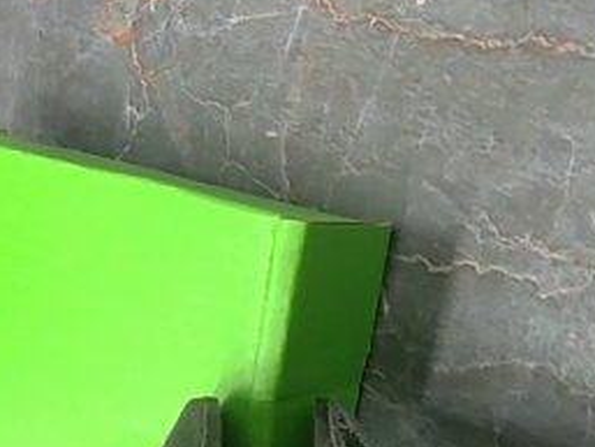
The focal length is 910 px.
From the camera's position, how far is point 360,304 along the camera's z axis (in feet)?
0.492

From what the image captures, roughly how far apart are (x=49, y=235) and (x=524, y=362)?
0.097 m

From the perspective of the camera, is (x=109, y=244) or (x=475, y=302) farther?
(x=109, y=244)

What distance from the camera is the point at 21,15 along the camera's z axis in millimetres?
258

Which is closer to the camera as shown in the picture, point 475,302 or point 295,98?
point 475,302

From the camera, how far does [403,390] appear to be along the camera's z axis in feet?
0.495

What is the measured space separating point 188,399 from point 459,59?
6.9 cm

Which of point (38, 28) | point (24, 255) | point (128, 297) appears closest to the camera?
point (128, 297)

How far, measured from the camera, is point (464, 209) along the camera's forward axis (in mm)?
144

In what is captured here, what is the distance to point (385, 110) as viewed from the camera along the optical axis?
0.514 ft

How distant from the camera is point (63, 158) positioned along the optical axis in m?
0.186

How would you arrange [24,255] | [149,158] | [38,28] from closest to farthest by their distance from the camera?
[24,255], [149,158], [38,28]

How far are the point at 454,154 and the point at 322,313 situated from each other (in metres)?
0.033

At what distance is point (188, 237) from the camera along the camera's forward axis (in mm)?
152

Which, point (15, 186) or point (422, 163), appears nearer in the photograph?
point (422, 163)

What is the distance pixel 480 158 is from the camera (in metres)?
0.142

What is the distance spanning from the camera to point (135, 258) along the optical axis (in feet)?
0.532

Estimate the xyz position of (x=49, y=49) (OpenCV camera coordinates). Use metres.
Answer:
(-0.066, -0.046, 0.245)

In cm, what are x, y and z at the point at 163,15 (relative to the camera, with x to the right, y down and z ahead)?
(-3.0, -4.6, 20.6)

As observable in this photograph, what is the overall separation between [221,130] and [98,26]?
0.189 ft

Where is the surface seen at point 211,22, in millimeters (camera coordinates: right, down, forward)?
(-18, -42, 193)

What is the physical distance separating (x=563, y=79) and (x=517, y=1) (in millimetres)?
15

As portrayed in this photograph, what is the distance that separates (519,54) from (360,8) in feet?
0.116
